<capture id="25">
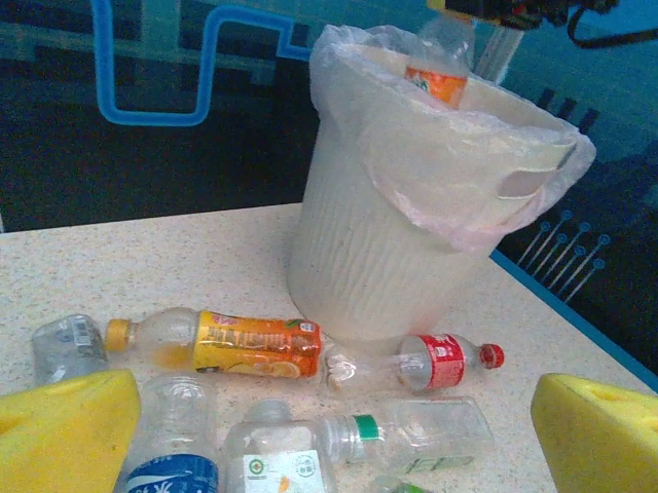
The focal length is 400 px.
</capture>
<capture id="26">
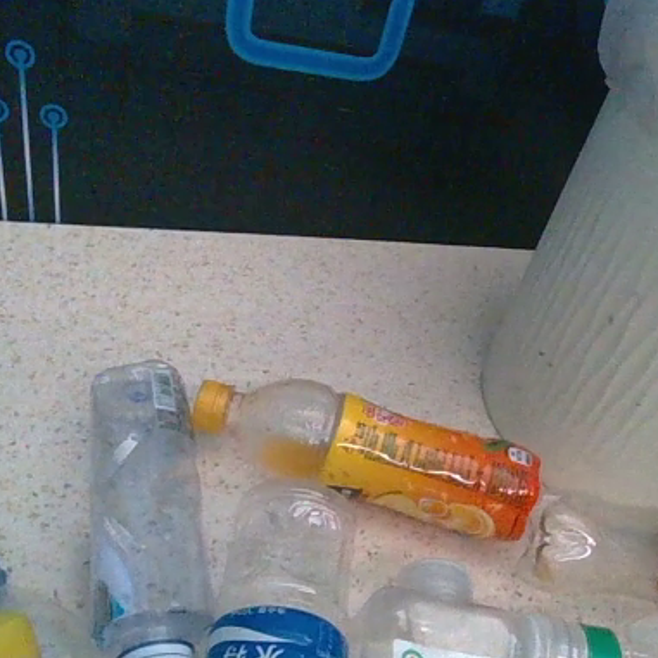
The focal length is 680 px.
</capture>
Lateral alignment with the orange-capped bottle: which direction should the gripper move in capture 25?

left

